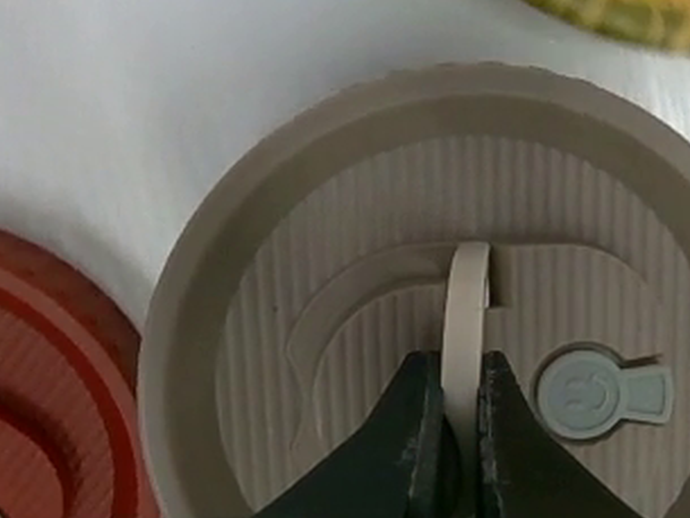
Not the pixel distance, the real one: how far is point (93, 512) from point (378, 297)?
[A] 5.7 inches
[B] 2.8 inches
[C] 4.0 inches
C
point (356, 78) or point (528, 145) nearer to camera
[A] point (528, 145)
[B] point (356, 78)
A
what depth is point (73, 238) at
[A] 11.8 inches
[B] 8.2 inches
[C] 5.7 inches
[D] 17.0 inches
B
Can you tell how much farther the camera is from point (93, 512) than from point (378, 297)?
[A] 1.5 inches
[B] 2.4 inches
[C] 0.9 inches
B
